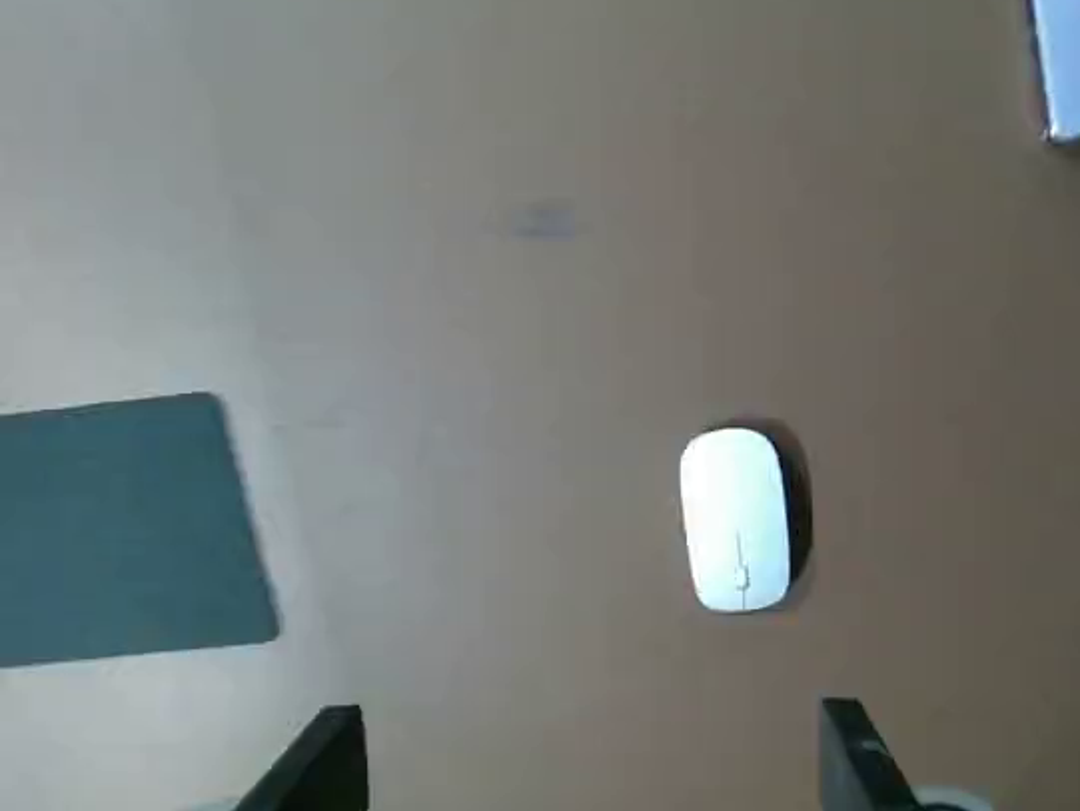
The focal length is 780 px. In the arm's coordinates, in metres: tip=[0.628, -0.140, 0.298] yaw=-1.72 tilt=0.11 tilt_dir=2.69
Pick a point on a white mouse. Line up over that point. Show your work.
White mouse: at (729, 468)
Spot straight below the gripper: (645, 417)
Error right in the picture: about 0.049 m
Error up in the picture: about -0.028 m
Picture right, in the arm's axes = (cos(yaw), sin(yaw)) = (cos(-1.72), sin(-1.72)) = (-0.149, -0.989)
Picture up, in the arm's axes = (-sin(yaw), cos(yaw)) = (0.989, -0.149)
Move = error right * picture right + error up * picture up = 0.049 * (-0.149, -0.989) + (-0.028) * (0.989, -0.149) = (-0.035, -0.044) m
Target = tip + move = (0.628, -0.140) + (-0.035, -0.044) = (0.593, -0.184) m
Distance to move = sqrt((-0.035)^2 + (-0.044)^2) = 0.056 m
Lined up before the move (within 0.02 m)? 0.056 >= 0.02, so no
